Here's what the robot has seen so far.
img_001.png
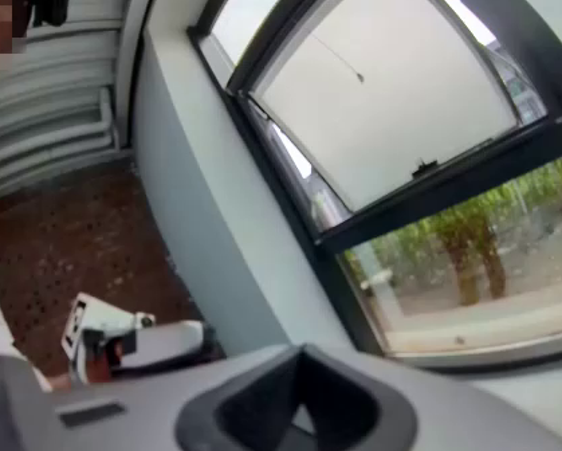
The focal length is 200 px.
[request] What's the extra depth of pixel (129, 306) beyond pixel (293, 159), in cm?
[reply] 28.4
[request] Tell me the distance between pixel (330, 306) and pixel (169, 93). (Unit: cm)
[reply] 112.3
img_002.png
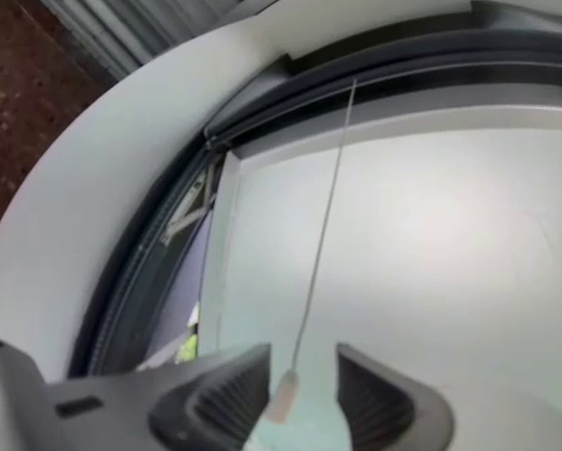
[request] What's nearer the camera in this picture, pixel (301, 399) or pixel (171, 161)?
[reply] pixel (301, 399)
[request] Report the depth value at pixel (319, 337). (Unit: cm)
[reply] 30.7
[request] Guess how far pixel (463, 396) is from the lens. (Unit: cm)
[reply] 14.8
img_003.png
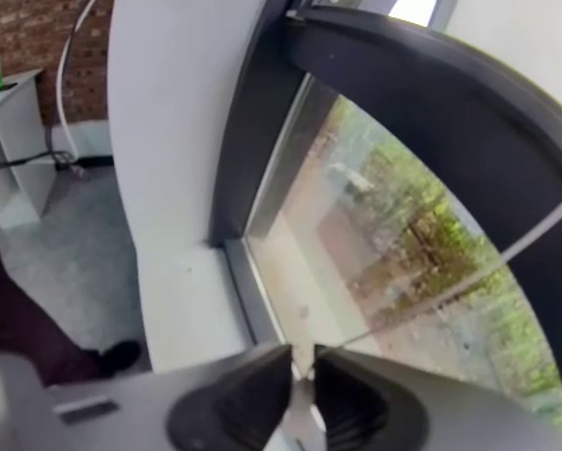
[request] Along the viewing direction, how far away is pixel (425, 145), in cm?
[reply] 13.4
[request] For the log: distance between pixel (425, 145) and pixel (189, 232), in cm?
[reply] 68.8
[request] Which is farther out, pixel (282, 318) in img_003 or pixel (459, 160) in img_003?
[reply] pixel (282, 318) in img_003
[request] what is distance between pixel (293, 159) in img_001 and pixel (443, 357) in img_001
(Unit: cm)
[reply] 108.7
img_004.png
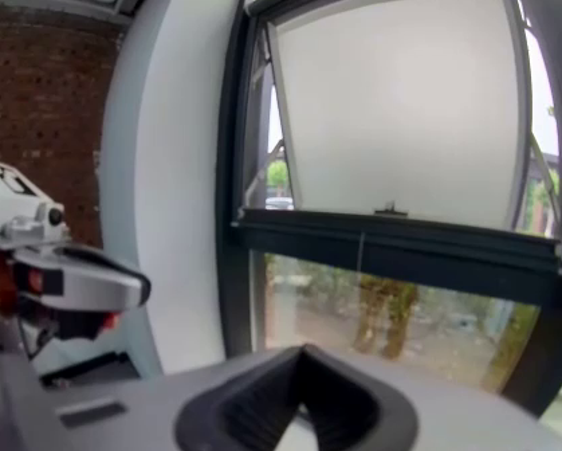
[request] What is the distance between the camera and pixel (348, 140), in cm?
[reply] 65.7
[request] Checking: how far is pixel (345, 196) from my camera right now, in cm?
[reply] 73.4
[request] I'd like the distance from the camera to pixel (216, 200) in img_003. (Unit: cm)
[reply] 57.5
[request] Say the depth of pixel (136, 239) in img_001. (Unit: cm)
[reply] 148.9
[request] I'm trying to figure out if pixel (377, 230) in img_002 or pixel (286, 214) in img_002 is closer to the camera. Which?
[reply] pixel (377, 230) in img_002
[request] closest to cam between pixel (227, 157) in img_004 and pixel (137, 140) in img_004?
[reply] pixel (137, 140) in img_004
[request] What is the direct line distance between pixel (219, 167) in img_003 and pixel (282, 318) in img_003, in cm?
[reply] 48.0
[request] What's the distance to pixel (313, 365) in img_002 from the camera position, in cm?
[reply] 29.7
